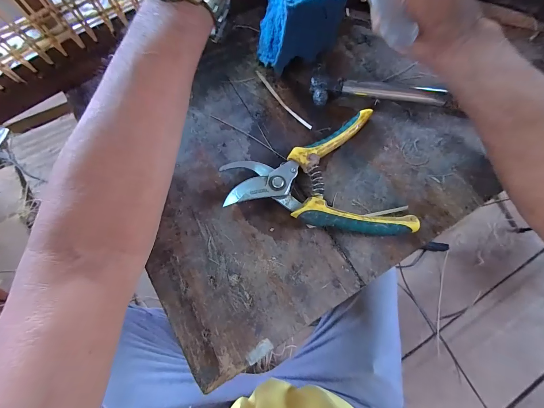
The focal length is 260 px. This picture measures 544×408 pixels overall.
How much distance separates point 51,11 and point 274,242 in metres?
0.29

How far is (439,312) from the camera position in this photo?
3.017ft

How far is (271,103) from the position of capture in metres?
0.30

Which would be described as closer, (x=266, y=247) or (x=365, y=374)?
(x=266, y=247)

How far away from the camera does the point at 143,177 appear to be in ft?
0.68

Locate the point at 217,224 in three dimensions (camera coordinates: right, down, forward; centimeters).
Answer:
(-5.4, 2.1, 25.7)

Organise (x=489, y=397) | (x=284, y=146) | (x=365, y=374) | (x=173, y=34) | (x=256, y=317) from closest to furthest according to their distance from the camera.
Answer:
1. (x=173, y=34)
2. (x=256, y=317)
3. (x=284, y=146)
4. (x=365, y=374)
5. (x=489, y=397)

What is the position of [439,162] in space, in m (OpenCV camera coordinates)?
(0.184, -0.046, 0.284)

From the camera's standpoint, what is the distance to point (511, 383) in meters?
0.80

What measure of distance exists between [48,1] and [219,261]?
0.27 meters

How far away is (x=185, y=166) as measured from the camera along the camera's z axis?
27.2cm

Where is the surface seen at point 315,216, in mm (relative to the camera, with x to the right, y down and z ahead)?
(41, 12, 244)

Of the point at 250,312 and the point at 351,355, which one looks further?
the point at 351,355

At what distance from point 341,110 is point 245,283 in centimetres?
21.8

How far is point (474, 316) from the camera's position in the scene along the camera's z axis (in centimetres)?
89.7

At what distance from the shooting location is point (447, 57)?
0.803 feet

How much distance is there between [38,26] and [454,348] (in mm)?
1251

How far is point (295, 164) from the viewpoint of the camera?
0.867 ft

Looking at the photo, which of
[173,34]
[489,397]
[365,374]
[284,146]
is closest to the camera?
[173,34]

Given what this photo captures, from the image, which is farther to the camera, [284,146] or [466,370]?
[466,370]

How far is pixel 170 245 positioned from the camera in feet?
0.82

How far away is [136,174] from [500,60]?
0.33 metres

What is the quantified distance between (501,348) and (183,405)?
3.267 ft
